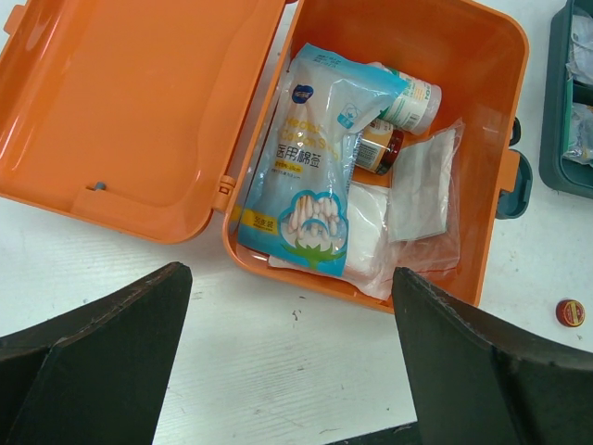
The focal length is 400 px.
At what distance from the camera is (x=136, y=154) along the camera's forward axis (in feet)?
0.812

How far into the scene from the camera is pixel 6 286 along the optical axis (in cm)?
30.4

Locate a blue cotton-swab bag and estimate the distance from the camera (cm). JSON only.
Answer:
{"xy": [310, 167], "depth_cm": 30.4}

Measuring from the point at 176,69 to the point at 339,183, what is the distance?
13.7 cm

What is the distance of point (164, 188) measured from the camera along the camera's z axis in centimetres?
23.7

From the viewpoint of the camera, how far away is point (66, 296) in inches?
12.20

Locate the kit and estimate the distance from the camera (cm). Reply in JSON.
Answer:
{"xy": [488, 65], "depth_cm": 29.4}

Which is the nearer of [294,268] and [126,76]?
[126,76]

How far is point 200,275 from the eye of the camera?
32.9cm

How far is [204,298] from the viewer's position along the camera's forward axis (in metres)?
0.327

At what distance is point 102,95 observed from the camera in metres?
0.258

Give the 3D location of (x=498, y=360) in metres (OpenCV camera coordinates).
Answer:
(0.035, 0.024, 0.067)

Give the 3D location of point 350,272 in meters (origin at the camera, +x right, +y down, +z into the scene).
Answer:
(0.046, 0.042, 0.337)

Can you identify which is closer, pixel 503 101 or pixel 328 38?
pixel 503 101

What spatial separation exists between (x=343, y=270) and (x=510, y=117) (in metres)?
0.166

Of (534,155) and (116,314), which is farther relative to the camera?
(534,155)

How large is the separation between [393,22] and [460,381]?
289mm

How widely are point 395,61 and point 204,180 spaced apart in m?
0.210

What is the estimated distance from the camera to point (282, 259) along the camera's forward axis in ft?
1.052
